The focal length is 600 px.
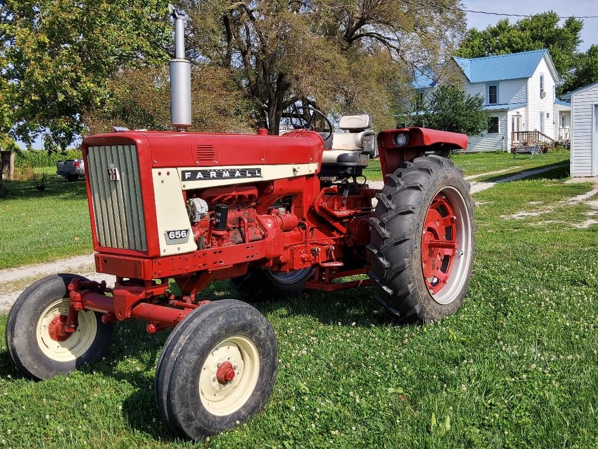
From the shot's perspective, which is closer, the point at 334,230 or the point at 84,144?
the point at 84,144

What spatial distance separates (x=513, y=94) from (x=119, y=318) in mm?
39313

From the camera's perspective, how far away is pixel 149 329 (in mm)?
3849

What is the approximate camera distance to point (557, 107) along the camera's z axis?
44.9 meters

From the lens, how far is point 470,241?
19.4 ft

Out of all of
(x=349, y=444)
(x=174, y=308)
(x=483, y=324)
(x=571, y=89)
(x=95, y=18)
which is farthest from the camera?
(x=571, y=89)

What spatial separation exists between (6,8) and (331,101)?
11441 millimetres

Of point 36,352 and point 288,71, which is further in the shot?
point 288,71

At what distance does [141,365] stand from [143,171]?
1.60 metres

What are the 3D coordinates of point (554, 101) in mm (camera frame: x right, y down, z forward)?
(18919, -9093, 44566)

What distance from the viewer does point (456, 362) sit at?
4.23 meters

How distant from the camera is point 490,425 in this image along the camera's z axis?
131 inches

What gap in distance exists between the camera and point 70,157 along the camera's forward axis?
3942 centimetres

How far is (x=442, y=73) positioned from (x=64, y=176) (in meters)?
20.4

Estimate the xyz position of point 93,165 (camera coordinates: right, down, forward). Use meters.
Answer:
(-1.40, -0.40, 4.07)

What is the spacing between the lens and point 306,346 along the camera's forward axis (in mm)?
4709

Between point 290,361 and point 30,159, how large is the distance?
1637 inches

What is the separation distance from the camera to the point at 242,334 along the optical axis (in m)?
3.61

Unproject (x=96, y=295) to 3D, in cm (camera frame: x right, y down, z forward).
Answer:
(-145, 51, 428)

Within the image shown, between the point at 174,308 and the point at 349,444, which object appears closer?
the point at 349,444

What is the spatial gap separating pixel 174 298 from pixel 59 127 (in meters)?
18.0

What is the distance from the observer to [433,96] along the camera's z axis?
36.5 meters

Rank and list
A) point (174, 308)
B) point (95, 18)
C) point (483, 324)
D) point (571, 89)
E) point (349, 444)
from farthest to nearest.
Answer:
1. point (571, 89)
2. point (95, 18)
3. point (483, 324)
4. point (174, 308)
5. point (349, 444)
